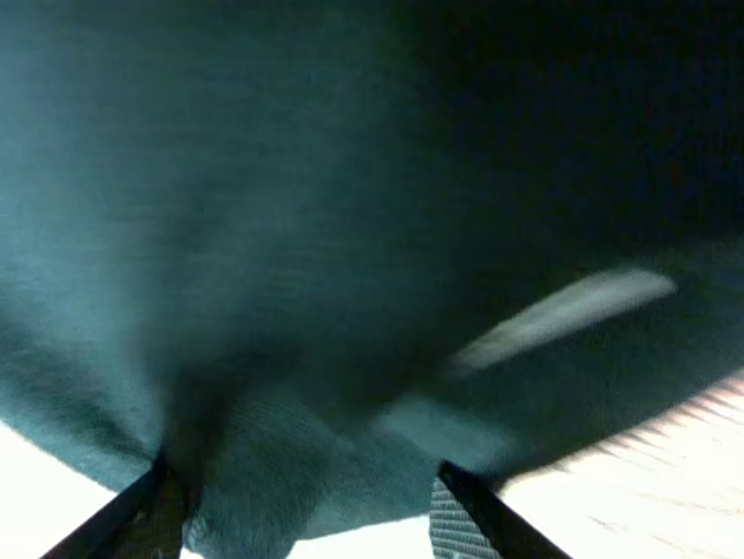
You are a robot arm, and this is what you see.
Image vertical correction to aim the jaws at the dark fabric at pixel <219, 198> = Up.
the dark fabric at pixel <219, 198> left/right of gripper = Left.
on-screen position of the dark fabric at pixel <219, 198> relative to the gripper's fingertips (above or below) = Above.
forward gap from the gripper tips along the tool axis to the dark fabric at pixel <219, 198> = 2.8cm.
